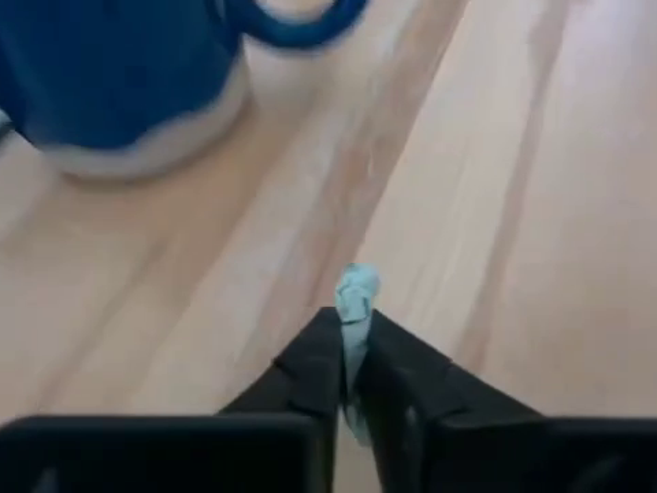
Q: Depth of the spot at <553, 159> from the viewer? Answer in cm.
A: 16cm.
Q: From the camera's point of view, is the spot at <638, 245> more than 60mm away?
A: Yep.
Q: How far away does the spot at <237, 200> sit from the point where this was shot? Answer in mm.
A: 167mm.
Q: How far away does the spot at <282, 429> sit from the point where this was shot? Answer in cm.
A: 3cm.
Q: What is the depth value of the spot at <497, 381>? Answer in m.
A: 0.12m.
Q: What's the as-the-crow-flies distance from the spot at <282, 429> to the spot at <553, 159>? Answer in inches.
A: 6in.
